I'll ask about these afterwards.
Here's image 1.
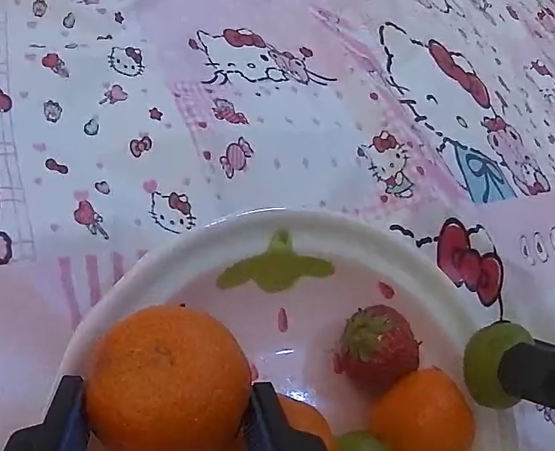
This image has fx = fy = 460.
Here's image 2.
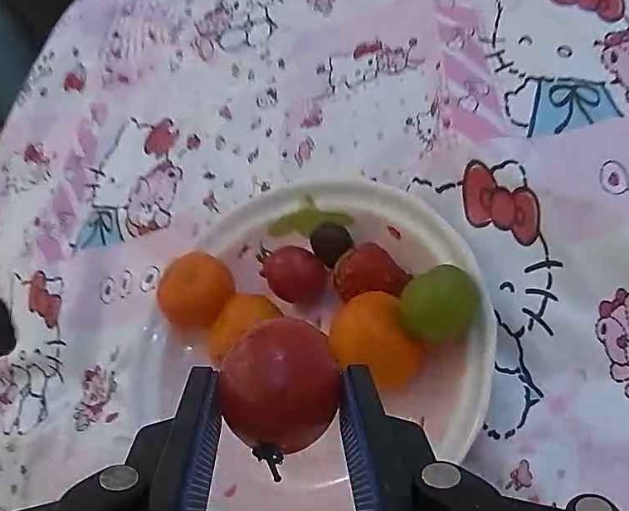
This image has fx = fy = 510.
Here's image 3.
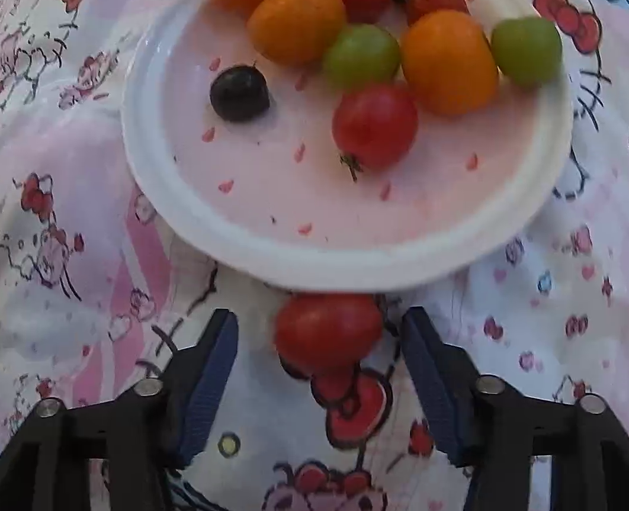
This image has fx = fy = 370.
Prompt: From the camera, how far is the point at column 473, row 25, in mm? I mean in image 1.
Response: 370 millimeters

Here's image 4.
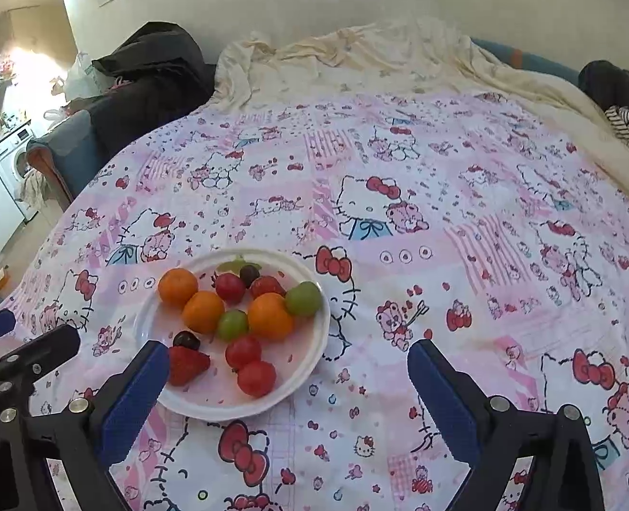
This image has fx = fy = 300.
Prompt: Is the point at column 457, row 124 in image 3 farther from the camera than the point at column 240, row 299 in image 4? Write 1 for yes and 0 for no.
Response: 0

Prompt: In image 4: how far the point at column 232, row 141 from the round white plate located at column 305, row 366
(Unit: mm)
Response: 529 millimeters

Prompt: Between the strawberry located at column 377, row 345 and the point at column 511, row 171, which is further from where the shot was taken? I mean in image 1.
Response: The point at column 511, row 171

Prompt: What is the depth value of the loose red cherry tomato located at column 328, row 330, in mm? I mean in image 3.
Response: 109 millimeters

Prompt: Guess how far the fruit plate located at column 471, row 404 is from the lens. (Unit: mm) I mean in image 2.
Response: 195 millimeters

